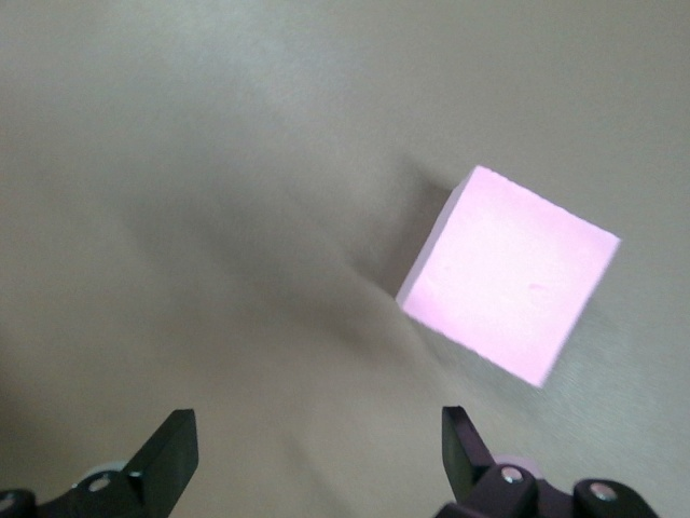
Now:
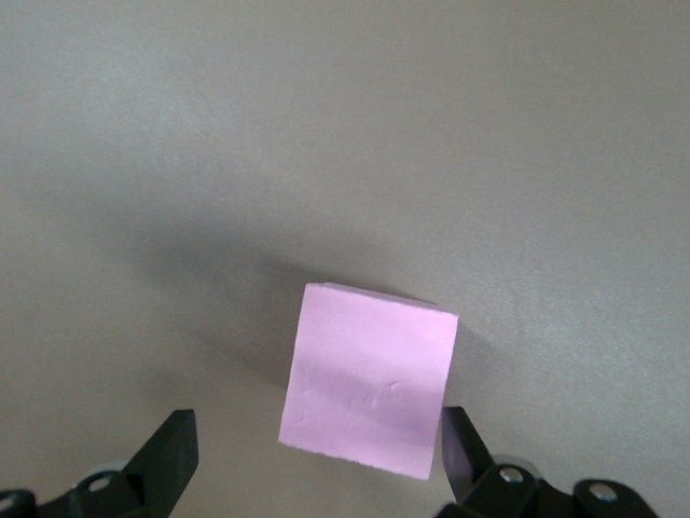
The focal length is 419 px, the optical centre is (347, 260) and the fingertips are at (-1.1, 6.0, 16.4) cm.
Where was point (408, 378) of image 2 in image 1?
[549, 284]
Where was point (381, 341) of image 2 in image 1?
[534, 241]
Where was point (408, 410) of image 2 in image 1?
[540, 314]
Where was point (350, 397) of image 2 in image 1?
[487, 287]
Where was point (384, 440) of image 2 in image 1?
[507, 337]
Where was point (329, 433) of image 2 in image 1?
[455, 316]
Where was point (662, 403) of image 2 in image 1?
out of view
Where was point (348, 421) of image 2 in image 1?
[477, 309]
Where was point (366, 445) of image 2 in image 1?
[487, 337]
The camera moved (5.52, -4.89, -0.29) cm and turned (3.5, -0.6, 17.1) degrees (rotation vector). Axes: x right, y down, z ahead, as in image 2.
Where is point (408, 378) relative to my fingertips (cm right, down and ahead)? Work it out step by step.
Match in image 1: (549, 284)
Lens distortion: small
Without the rotation = (549, 284) rotated by (-3.5, 0.6, -17.1) degrees = (556, 248)
Shift in x = 556 - 408 = 148 px
Pixels from centre = 556 - 347 = 209 px
Depth = (focal length * move right - pixels from centre * move ahead) / shift = (419 * 5.52 - 209 * (-0.29)) / 148 = (2312.88 - (-60.61)) / 148 = 2373.49 / 148 = 16.0 cm
Right of the camera = (x - centre x) * depth / focal length = (408 - 347) * 16.0 / 419 = 2.3 cm
Down from the camera = (y - centre y) * depth / focal length = (378 - 260) * 16.0 / 419 = 4.5 cm
From the fingertips = (right, down, depth) - fingertips = (2.3, 4.5, 16.0) - (-1.1, 6.0, 16.4) = (3.4, -1.5, -0.4) cm
Would the fingertips close on that exact spot? maybe
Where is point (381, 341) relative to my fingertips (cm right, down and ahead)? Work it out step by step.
Match in image 1: (534, 241)
Lens distortion: small
Without the rotation = (534, 241) rotated by (-3.5, 0.6, -17.1) degrees = (528, 211)
Shift in x = 528 - 381 = 147 px
Pixels from centre = 528 - 347 = 181 px
Depth = (focal length * move right - pixels from centre * move ahead) / shift = (419 * 5.52 - 181 * (-0.29)) / 147 = (2312.88 - (-52.49)) / 147 = 2365.37 / 147 = 16.1 cm
Right of the camera = (x - centre x) * depth / focal length = (381 - 347) * 16.1 / 419 = 1.3 cm
Down from the camera = (y - centre y) * depth / focal length = (341 - 260) * 16.1 / 419 = 3.1 cm
From the fingertips = (right, down, depth) - fingertips = (1.3, 3.1, 16.1) - (-1.1, 6.0, 16.4) = (2.4, -2.9, -0.3) cm
Would the fingertips close on that exact spot? no
